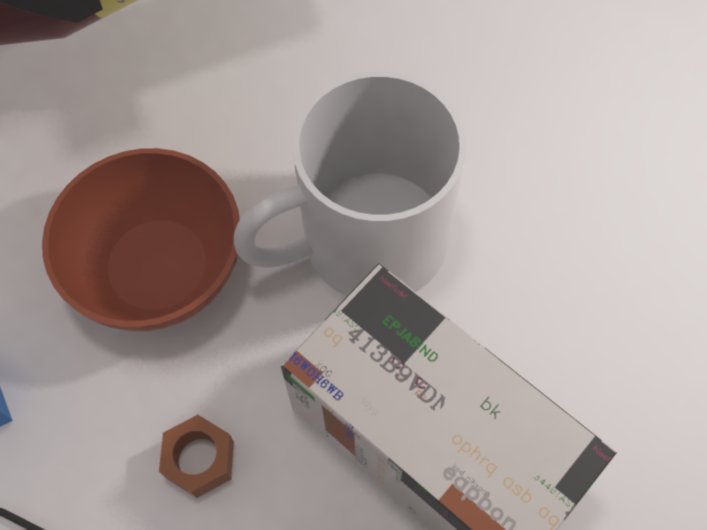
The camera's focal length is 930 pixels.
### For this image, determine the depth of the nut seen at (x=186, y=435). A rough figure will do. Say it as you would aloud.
forty-five centimetres

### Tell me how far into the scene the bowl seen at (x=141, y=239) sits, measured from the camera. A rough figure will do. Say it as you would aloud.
fifty centimetres

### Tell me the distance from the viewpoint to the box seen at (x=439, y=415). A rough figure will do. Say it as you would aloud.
thirty-nine centimetres

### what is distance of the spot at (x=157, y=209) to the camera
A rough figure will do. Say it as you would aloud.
fifty-one centimetres

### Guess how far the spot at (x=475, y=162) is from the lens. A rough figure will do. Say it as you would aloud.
fifty-two centimetres

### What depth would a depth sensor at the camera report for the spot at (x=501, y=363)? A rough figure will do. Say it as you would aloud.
forty centimetres

